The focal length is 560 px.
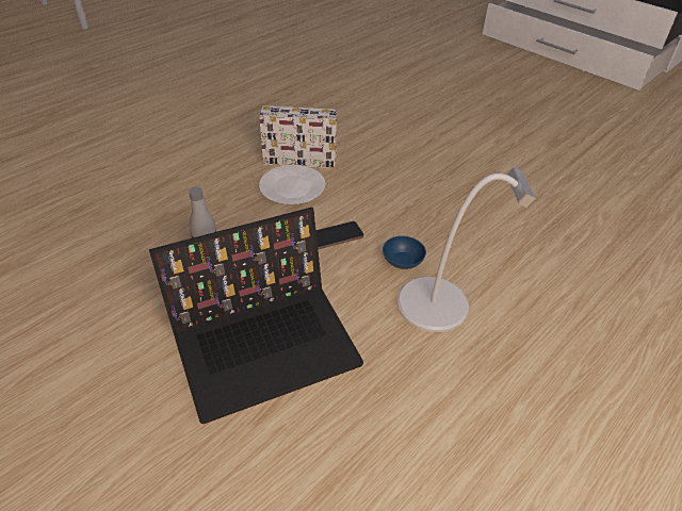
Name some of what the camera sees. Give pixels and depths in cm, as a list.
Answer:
- plate (292, 184): 165.2 cm
- phone (338, 234): 149.1 cm
- laptop (252, 313): 128.4 cm
- box (298, 136): 165.3 cm

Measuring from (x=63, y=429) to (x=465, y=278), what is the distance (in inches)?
37.00

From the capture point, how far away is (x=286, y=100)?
201.9 cm

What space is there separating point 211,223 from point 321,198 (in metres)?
0.41

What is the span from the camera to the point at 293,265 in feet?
4.20

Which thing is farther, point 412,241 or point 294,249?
point 412,241

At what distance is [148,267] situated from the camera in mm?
1399

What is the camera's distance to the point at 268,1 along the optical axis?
2.71m

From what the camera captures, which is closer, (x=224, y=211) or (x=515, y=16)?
(x=224, y=211)

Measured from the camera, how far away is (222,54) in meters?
2.28

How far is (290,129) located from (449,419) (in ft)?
3.08

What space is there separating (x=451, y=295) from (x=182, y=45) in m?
1.67

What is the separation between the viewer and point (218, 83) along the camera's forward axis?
210.0 centimetres

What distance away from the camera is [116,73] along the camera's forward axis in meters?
2.14

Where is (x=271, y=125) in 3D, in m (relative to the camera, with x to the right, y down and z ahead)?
(-0.202, -0.378, 1.632)

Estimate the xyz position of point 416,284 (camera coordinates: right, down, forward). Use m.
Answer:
(0.180, 0.070, 1.353)

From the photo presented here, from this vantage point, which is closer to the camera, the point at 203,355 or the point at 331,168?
the point at 203,355

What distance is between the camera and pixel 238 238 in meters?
1.19
